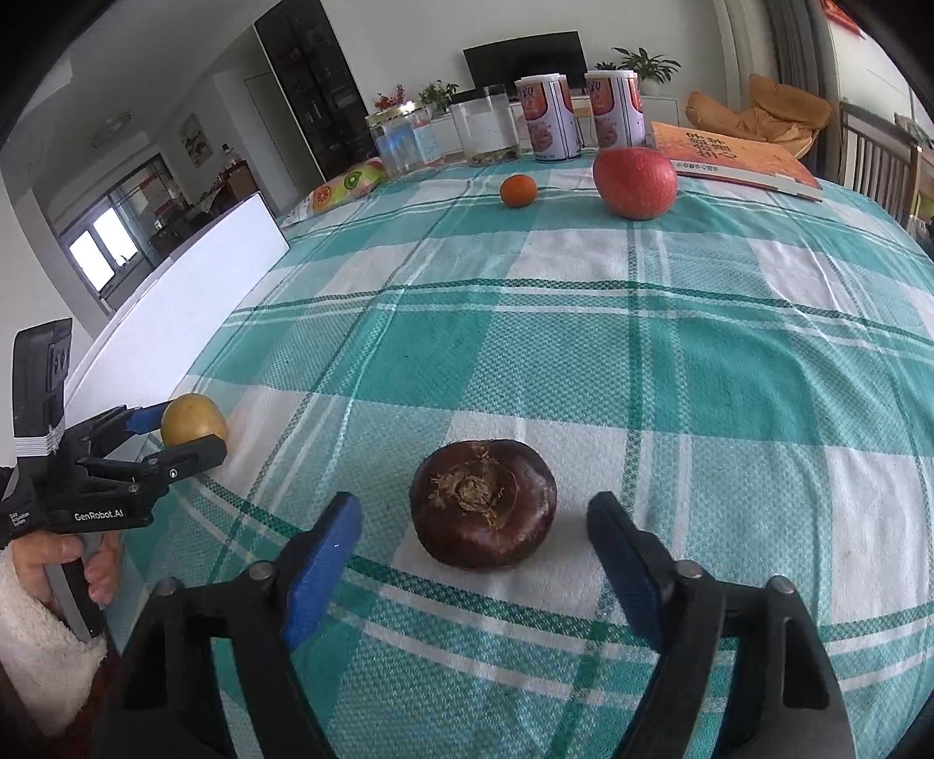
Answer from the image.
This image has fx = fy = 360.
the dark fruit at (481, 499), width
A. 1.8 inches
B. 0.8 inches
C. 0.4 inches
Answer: A
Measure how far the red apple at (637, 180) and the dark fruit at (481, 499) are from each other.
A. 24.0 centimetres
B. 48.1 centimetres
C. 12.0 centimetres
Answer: A
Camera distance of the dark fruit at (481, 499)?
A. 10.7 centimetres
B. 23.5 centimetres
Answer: A
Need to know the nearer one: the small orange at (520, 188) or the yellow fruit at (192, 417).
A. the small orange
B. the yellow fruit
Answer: B
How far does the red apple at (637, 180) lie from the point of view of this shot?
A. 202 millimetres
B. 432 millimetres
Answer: A
